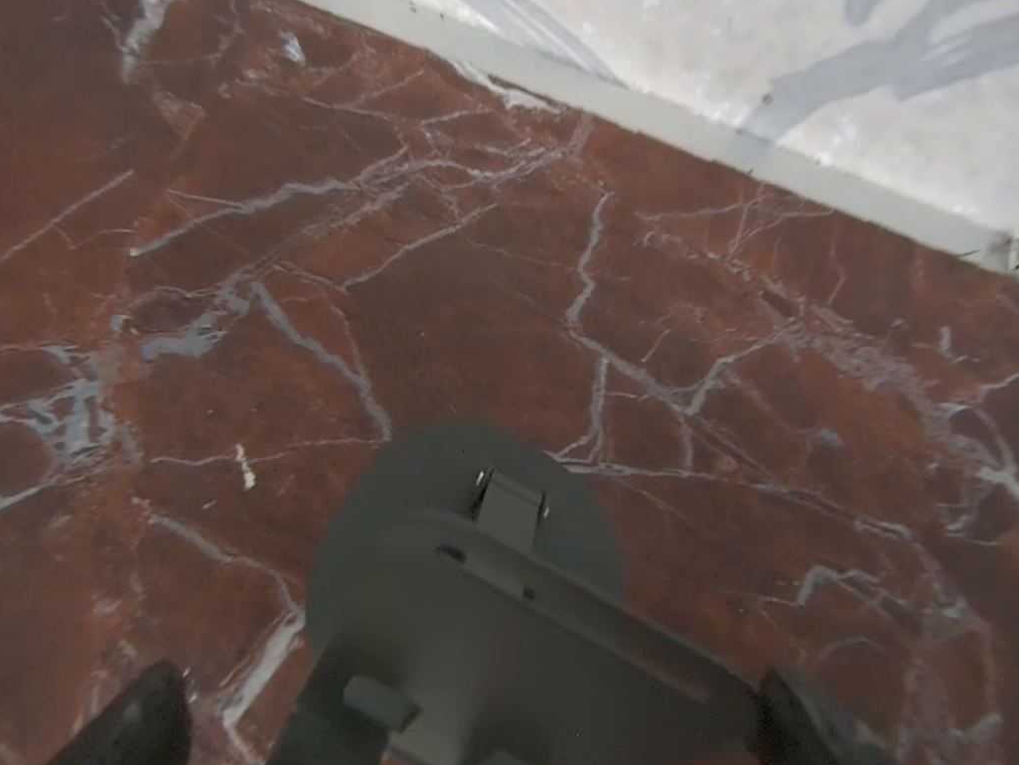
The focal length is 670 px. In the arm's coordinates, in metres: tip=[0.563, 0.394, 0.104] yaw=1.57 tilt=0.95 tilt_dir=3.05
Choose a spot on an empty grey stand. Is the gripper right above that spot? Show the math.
Empty grey stand: pixel (465, 642)
Going straight down, the gripper lands at: (439, 693)
Error right in the picture ≈ 0.002 m
Error up in the picture ≈ 0.006 m
Picture right, in the arm's axes = (cos(yaw), sin(yaw)) = (cos(1.57), sin(1.57)) = (0.001, 1.000)
Picture up, in the arm's axes = (-sin(yaw), cos(yaw)) = (-1.000, 0.001)
Move = error right × picture right + error up × picture up = 0.002 × (0.001, 1.000) + 0.006 × (-1.000, 0.001) = (-0.006, 0.002) m
New position = tip + move = (0.563, 0.394) + (-0.006, 0.002) = (0.557, 0.396) m
Distance to move = √((-0.006)² + 0.002²) = 0.006 m
Lined up (within 0.02 m)? 0.006 < 0.02, so yes
